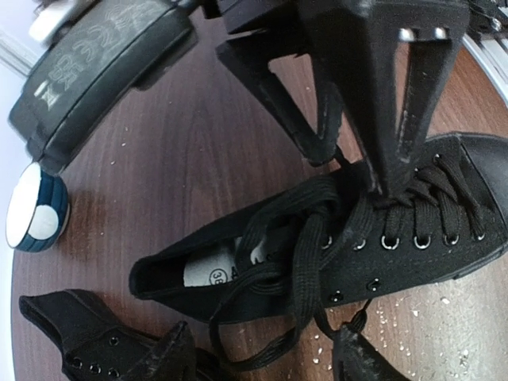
- How far left/right must the TCP travel to sit in line with the shoe at 320,245?
A) 0.02 m to the right B) 0.02 m to the left
- A
- Estimate how much forward motion is left before the fingertips come level with the blue-and-white bowl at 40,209.
A) 0.01 m B) 0.13 m C) 0.03 m D) 0.06 m
- B
- Is the tool tip left of the blue-and-white bowl?
A) Yes B) No
- B
- If the end effector travels 0.045 m straight along where it's pointed, does it stop short of the shoe at 320,245?
A) Yes B) No
- B
- In the hand cam, gripper up or down to aim squarely at the shoe at 320,245?
A) up B) down
- A
